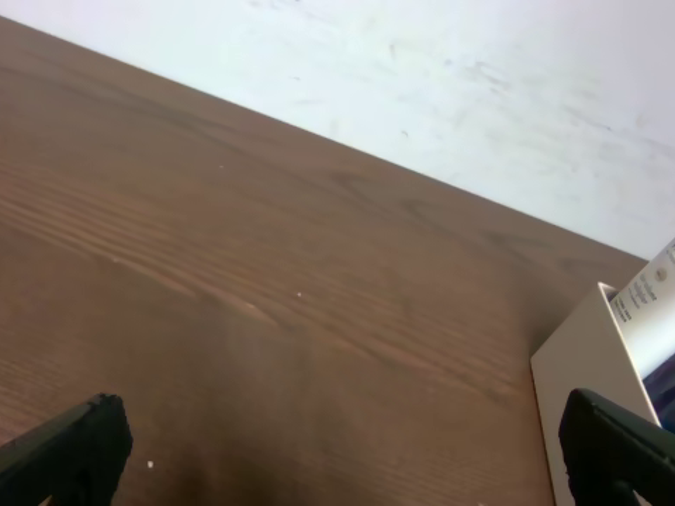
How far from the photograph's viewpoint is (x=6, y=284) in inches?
11.01

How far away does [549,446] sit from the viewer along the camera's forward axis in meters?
0.315

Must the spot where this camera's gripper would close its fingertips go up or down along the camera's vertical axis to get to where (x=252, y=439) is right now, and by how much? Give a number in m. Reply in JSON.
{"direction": "down", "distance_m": 0.070}

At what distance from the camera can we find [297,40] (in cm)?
54.3

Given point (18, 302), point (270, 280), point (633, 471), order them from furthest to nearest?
point (270, 280), point (18, 302), point (633, 471)

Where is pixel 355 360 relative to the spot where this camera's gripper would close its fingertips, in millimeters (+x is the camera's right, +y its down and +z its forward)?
(14, 42, 228)

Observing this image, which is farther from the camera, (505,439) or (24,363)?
(505,439)

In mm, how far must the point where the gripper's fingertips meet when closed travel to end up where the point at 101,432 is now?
46

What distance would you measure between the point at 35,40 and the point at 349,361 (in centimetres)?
56.3

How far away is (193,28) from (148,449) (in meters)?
0.500

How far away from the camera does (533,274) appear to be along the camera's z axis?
0.502 metres

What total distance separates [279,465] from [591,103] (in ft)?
1.721

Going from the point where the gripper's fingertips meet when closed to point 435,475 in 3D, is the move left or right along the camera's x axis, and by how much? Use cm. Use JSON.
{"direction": "right", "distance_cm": 6.0}

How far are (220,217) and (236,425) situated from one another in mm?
200

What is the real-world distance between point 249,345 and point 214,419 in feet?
0.195

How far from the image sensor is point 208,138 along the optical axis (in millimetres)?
507

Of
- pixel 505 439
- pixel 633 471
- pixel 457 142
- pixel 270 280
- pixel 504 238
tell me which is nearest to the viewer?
pixel 633 471

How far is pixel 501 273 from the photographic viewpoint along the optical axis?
0.482 m

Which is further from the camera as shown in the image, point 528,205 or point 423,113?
point 528,205

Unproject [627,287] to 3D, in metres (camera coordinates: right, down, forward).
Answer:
(0.196, 0.023, 0.307)

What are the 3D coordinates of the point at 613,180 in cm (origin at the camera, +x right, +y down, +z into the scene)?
(35.3, -9.3, 58.3)

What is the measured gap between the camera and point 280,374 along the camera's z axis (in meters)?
0.294

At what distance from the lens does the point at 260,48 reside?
0.556 m

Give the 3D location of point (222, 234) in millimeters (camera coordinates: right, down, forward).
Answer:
(-97, -16, 385)

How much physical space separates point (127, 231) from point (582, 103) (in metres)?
0.512

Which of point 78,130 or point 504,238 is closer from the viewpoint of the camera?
point 78,130

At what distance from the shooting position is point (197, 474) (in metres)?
0.230
